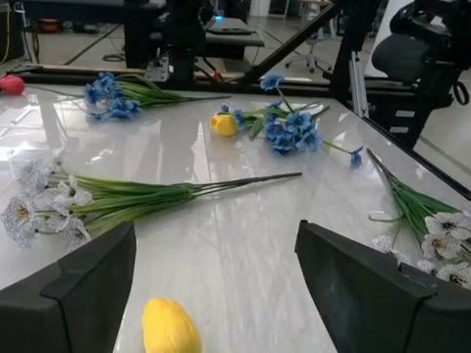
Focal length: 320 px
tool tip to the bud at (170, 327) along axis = 0.06 meters
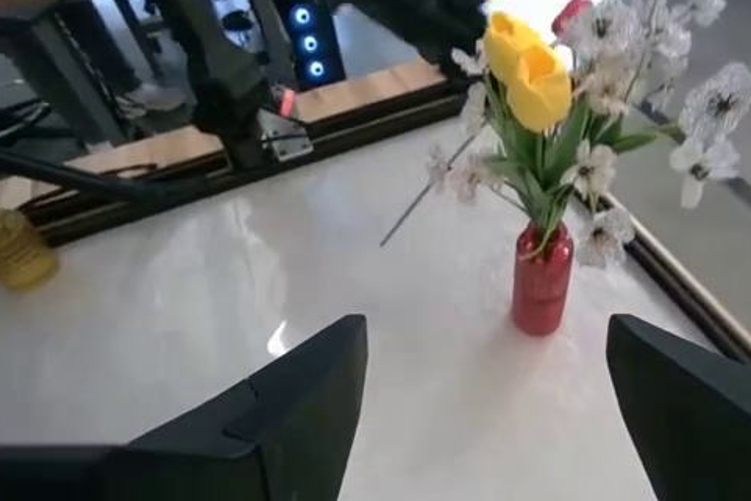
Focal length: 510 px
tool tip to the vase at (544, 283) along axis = 0.32 meters
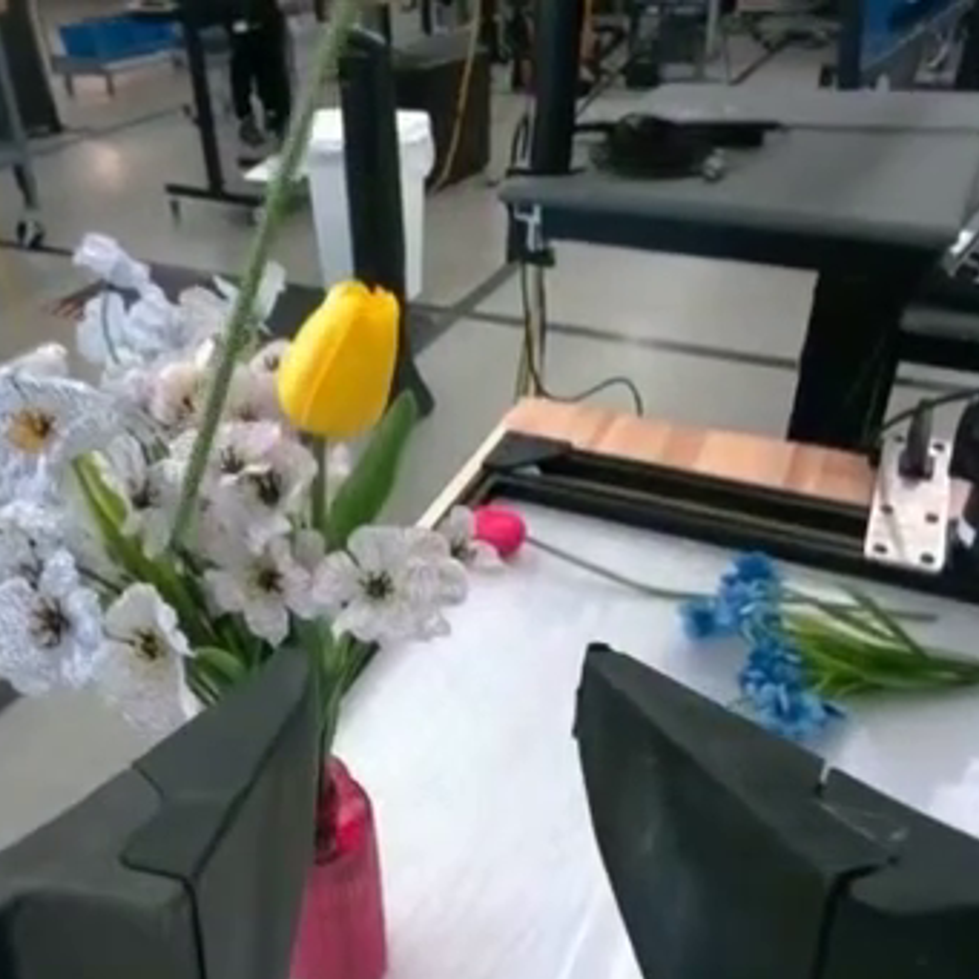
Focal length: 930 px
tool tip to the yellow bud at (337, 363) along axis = 0.17 meters
